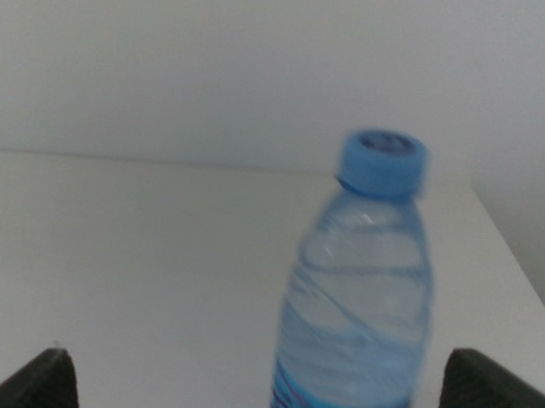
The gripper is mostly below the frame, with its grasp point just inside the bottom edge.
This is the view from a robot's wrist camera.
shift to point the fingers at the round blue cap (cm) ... right by 5, up by 2
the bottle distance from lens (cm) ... 24
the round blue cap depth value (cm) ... 21
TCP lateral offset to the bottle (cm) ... right by 4
